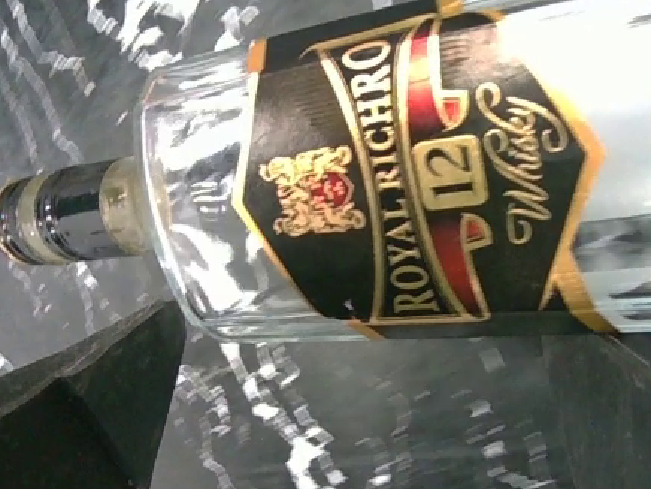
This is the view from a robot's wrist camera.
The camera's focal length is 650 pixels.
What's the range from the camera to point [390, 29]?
0.103m
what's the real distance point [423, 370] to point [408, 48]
0.124m
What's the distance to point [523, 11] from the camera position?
0.093m
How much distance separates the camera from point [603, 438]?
0.109m
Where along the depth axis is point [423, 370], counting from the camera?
0.201m
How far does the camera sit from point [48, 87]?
0.248m
